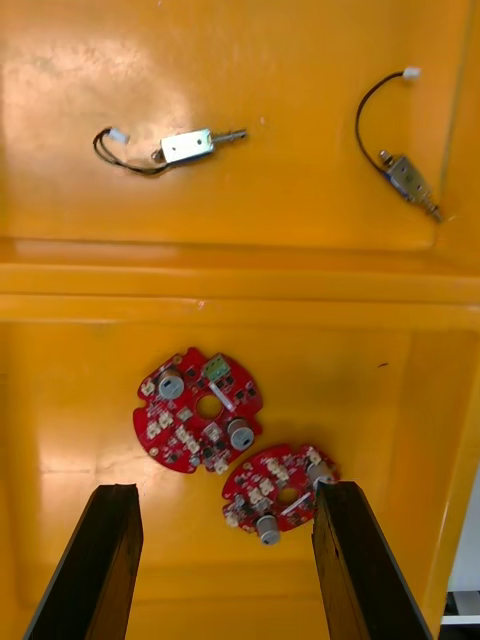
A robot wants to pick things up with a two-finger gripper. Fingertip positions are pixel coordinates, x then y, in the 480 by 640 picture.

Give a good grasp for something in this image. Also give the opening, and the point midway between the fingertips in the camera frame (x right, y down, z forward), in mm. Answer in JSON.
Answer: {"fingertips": [[196, 113], [212, 174]], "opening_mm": 36, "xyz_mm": [-16, -101, 238]}

